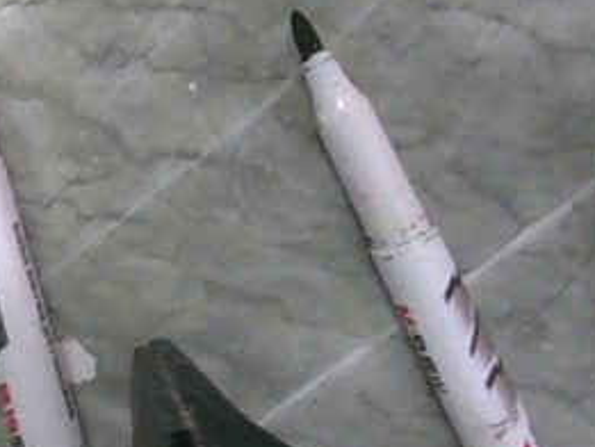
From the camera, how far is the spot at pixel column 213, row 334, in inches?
6.0 inches
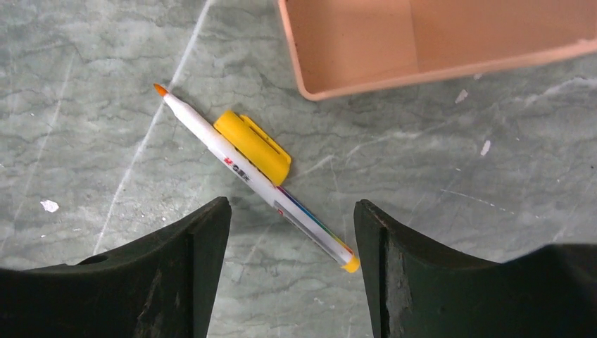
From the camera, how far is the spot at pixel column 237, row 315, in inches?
7.0 inches
